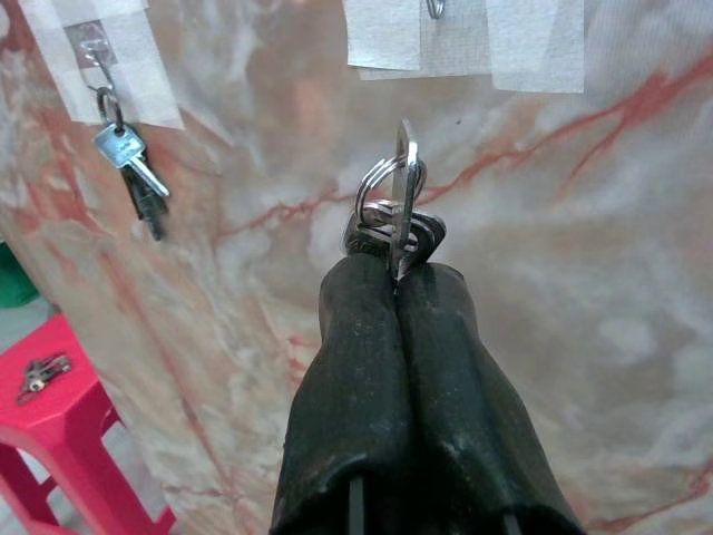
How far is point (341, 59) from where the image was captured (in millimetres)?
210

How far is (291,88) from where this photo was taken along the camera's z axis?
229 mm

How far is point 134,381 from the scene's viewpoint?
18.96 inches

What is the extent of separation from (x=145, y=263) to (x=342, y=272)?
320 mm

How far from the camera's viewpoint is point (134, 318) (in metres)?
0.41

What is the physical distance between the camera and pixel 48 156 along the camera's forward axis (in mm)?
344

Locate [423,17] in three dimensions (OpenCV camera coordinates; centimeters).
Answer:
(2.8, -10.6, 18.6)

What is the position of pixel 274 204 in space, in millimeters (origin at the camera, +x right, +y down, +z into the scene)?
(-49, -40, 273)

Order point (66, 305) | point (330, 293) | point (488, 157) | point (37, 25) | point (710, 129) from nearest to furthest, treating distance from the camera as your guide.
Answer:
point (330, 293)
point (710, 129)
point (488, 157)
point (37, 25)
point (66, 305)

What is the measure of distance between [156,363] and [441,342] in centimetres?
43.5

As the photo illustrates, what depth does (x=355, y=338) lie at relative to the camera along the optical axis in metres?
0.07

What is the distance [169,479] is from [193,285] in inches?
14.47

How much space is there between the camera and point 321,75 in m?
0.22

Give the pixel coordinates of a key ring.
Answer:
(392, 212)

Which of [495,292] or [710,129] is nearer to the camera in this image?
[710,129]

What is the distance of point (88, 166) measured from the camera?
32.9cm

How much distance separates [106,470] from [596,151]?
2.781ft

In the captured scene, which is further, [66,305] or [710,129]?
[66,305]
